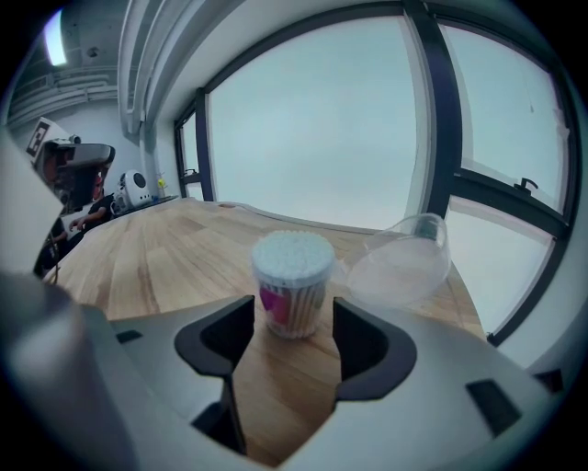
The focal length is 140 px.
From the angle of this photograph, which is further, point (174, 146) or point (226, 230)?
point (174, 146)

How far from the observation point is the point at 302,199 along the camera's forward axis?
771mm

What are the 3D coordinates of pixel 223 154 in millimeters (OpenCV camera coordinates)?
(-588, -654, 1037)

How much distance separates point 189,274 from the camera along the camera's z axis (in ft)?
0.54

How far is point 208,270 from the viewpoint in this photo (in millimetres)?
176

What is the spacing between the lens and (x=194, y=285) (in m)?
0.15

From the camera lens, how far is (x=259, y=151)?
820 millimetres

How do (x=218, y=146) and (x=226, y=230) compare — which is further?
(x=218, y=146)

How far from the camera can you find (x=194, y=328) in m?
0.04

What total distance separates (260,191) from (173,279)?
85.5cm

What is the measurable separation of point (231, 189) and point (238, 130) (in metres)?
0.48

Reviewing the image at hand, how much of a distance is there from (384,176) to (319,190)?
1.049 ft

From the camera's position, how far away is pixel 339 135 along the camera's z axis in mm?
541

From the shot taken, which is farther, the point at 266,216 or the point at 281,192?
the point at 281,192

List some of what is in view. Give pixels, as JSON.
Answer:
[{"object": "cotton swab container", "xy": [291, 281]}]

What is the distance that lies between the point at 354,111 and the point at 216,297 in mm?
765

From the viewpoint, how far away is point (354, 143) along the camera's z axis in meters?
0.52

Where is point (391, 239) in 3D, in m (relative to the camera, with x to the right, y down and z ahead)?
(0.200, 0.019, 0.242)
